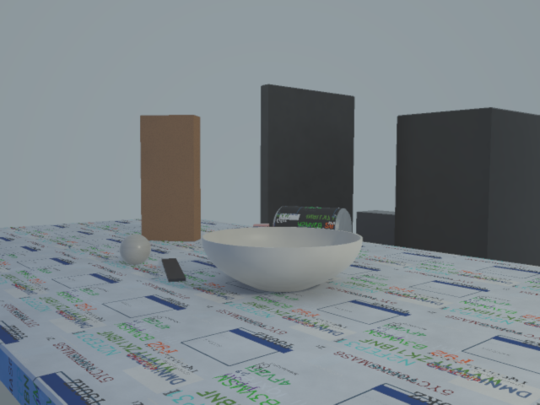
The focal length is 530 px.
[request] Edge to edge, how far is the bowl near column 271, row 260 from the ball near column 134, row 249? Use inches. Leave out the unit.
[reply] 5
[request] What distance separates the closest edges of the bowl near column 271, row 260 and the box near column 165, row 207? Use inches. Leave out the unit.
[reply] 12
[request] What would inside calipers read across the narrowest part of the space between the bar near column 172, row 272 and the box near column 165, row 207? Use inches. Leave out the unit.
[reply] 8
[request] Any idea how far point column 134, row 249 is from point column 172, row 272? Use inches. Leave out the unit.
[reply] 3
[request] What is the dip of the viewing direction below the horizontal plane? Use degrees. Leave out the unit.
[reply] 4
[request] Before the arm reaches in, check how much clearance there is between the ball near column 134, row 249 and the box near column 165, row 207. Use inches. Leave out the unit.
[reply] 8
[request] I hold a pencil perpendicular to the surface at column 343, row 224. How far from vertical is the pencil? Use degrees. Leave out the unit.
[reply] 89
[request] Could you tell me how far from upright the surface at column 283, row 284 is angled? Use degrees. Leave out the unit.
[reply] 59
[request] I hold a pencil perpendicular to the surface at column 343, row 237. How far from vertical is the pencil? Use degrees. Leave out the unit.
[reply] 80
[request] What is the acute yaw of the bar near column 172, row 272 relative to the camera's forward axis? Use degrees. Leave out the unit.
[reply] 15
